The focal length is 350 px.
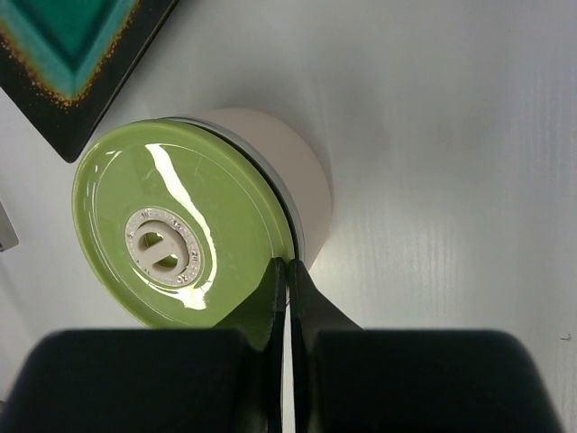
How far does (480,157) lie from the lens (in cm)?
17.2

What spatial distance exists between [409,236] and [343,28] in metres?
0.115

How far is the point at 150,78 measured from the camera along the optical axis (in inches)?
8.71

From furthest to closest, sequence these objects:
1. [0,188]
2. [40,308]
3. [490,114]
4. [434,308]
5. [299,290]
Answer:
[40,308] → [0,188] → [434,308] → [490,114] → [299,290]

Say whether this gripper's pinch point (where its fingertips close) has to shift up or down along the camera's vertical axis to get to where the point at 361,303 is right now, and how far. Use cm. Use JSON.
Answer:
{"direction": "down", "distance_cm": 3.4}

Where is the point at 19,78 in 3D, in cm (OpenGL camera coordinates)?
(-18.1, 9.4, -23.1)

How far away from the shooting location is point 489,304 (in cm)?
19.8

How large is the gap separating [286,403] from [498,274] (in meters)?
0.165

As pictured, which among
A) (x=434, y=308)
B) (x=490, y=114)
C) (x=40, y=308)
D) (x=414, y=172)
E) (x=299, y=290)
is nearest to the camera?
(x=299, y=290)

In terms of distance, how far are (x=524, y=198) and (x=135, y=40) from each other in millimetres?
217

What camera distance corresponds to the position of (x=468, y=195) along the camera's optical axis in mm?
181

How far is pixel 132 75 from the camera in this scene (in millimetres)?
224

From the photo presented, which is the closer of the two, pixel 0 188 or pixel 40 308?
pixel 0 188

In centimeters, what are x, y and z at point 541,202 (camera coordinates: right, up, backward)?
(12.1, 0.9, -17.0)

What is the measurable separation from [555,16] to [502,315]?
0.148 m

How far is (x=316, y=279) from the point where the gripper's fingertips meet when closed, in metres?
0.088

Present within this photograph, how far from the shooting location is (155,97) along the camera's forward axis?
225mm

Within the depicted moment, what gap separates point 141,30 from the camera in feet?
0.608

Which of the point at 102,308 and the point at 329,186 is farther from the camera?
the point at 102,308

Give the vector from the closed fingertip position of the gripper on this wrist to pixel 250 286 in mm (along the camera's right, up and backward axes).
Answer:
(-17, -10, -9)

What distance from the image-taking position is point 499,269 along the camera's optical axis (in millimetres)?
189

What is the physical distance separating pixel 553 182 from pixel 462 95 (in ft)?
0.195

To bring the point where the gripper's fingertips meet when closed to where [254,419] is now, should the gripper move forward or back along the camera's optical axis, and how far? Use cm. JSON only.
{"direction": "back", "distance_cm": 9.8}

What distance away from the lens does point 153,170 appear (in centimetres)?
15.1

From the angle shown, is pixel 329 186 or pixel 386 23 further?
pixel 329 186

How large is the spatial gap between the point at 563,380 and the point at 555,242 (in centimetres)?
8.8

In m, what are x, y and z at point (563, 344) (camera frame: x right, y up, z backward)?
(0.149, -0.068, -0.192)
